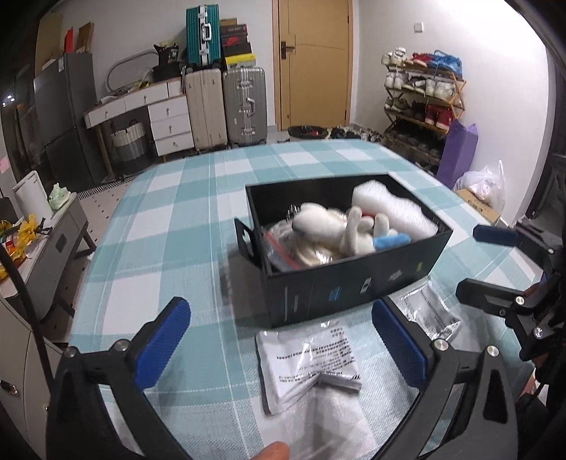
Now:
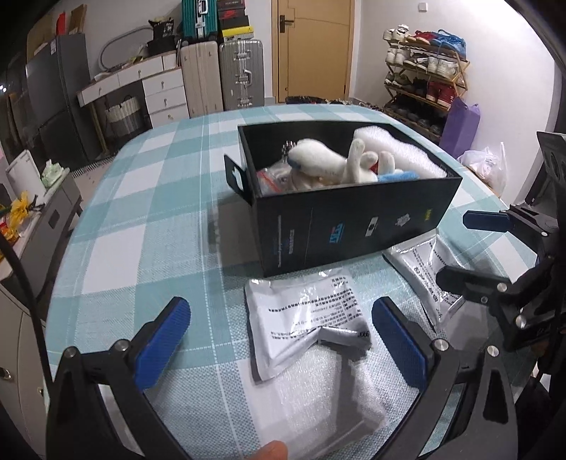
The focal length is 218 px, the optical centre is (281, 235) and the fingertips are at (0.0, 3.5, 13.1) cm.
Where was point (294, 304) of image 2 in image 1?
[298, 352]
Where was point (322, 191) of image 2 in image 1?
[323, 267]
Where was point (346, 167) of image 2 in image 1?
[344, 235]
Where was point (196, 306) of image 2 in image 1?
[213, 353]
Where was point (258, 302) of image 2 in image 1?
[267, 351]
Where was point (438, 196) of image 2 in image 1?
[429, 250]
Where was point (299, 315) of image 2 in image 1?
[302, 361]
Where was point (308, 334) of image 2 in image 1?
[309, 378]
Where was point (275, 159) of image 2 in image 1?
[279, 218]
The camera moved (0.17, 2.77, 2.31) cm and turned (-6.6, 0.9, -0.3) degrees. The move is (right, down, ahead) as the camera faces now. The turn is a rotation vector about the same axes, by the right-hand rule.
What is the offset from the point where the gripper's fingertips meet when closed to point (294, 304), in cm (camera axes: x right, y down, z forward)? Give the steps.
Same point in image 1: (298, 352)
Lens distortion: too large to triangulate
Depth: about 13.7 cm
Right of the camera: about 0.8 cm
Down from the camera: about 4.5 cm
Offset = (right, down, depth) - fingertips = (0.8, 4.5, 13.7) - (0.0, 3.5, 13.1) = (0.8, 1.0, 0.6) cm
If I closed now, would that point be between the fingertips? maybe
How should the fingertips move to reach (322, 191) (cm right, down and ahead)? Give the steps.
Same point in image 1: (323, 267)
Lens distortion: small
Without the rotation = (323, 267) rotated by (6.6, -0.9, 0.3) degrees = (319, 242)
Shift in y = 242 - 191 = 51 px
Pixels from centre = 242 - 235 = 7 px
Depth = (focal length * move down - pixels from centre * move ahead) / shift = (218 * 2.77 - 7 * 2.31) / 51 = (603.86 - 16.17) / 51 = 587.69 / 51 = 11.5 cm
Right of the camera = (x - centre x) * depth / focal length = (322 - 281) * 11.5 / 218 = 2.2 cm
Down from the camera = (y - centre y) * depth / focal length = (191 - 235) * 11.5 / 218 = -2.3 cm
Offset = (right, down, depth) - fingertips = (2.2, -2.3, 11.5) - (0.0, 3.5, 13.1) = (2.2, -5.8, -1.6) cm
If I closed now, would that point be between the fingertips? no
